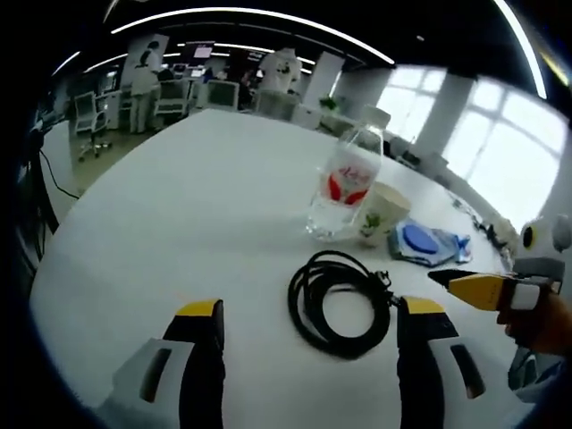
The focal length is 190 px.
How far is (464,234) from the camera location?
0.546 meters

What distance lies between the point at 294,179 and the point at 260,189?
0.090 m

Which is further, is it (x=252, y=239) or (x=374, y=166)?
(x=252, y=239)

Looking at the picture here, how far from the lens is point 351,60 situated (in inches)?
156.22

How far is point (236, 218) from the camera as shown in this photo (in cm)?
22.9

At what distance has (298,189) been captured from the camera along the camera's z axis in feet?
1.125

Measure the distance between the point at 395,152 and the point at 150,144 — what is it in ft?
9.621

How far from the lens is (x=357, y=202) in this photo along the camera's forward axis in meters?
0.211

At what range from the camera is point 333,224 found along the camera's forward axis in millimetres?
234

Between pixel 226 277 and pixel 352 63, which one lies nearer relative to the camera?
pixel 226 277

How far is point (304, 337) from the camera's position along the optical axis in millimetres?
140

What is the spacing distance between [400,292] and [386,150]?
261.6 centimetres

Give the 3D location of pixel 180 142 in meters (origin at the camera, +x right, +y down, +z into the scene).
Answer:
(-0.299, -0.187, 0.355)

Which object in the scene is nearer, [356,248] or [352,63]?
[356,248]

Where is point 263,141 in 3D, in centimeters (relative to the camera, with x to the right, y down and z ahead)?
(-12.2, -22.7, 50.5)

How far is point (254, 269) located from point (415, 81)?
4.321 meters

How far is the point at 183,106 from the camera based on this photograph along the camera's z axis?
1845 mm
